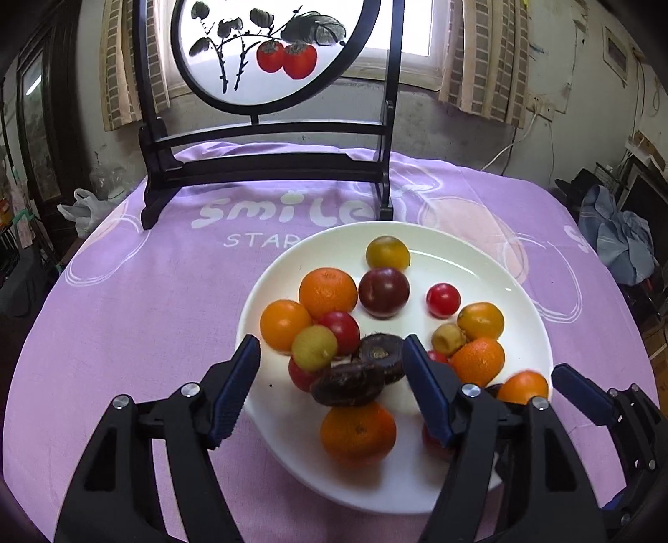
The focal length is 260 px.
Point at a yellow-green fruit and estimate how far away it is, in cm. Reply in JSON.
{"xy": [314, 346], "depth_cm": 13.7}
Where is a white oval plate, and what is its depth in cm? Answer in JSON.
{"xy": [407, 483], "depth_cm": 11.5}
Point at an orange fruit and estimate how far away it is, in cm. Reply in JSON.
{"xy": [358, 436], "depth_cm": 11.6}
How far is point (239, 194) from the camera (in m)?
0.341
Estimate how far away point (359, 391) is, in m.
0.122
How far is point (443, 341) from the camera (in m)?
0.171
